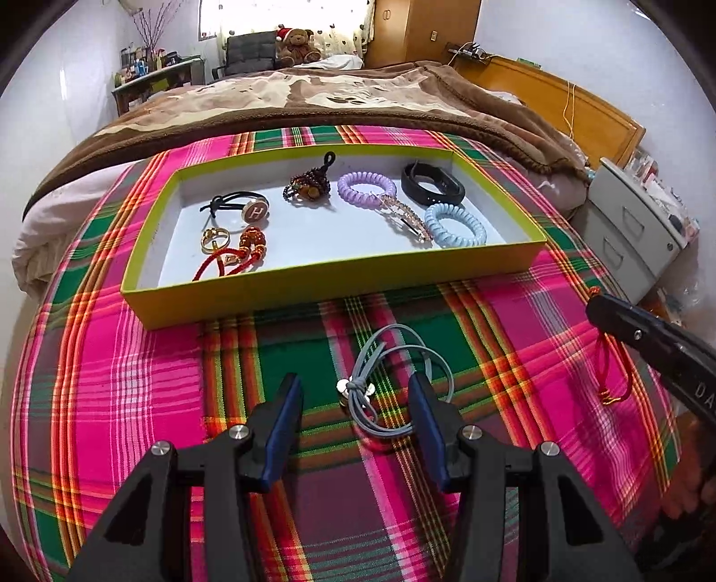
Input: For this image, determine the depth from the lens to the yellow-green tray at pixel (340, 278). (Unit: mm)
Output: about 139mm
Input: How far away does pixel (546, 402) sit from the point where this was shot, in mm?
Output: about 127mm
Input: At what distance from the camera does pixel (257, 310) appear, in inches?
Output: about 5.7in
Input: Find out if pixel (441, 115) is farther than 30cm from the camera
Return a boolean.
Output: true
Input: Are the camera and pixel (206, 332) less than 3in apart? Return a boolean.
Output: false
